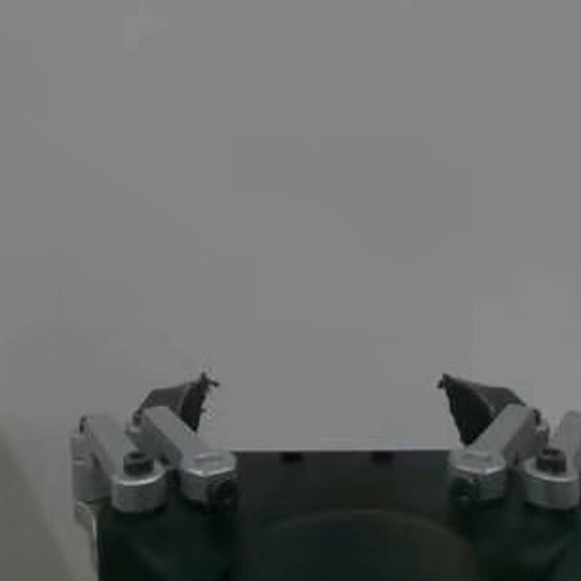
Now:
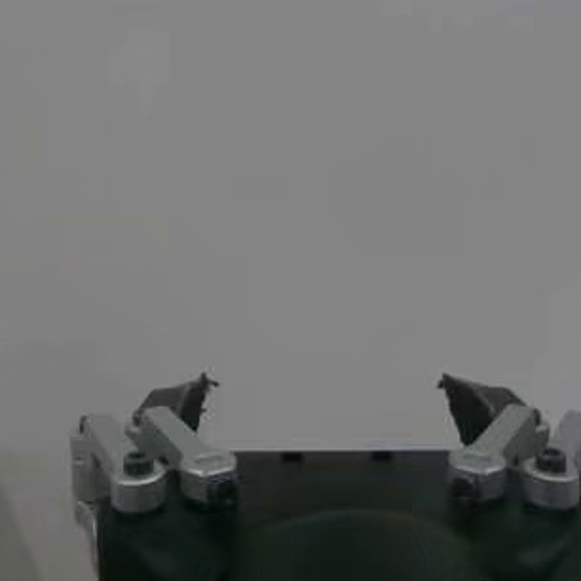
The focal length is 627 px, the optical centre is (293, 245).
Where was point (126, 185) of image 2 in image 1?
[128, 159]
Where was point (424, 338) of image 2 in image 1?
[425, 306]
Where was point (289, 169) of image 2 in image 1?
[289, 141]
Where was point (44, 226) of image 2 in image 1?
[49, 202]
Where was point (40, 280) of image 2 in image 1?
[47, 255]
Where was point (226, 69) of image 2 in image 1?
[224, 42]
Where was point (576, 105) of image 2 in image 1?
[574, 70]
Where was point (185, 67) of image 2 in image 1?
[183, 41]
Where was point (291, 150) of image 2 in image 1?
[290, 122]
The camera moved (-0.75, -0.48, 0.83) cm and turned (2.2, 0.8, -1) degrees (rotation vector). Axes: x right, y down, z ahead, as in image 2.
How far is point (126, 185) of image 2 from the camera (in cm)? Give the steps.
Same point in image 1: (128, 159)
Lens distortion: small
Corrected for the turn = (128, 159) rotated by (-2.2, -0.8, 1) degrees = (121, 180)
Parallax in x = 121 - 126 = -5 px, too small to triangulate
Depth by eye: about 63.5 cm
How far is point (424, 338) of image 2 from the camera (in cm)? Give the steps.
Same point in image 1: (425, 306)
Lens distortion: small
Corrected for the turn = (425, 306) rotated by (-2.2, -0.8, 1) degrees = (415, 332)
Parallax in x = 415 - 424 = -9 px, too small to triangulate
Depth by eye: about 64.6 cm
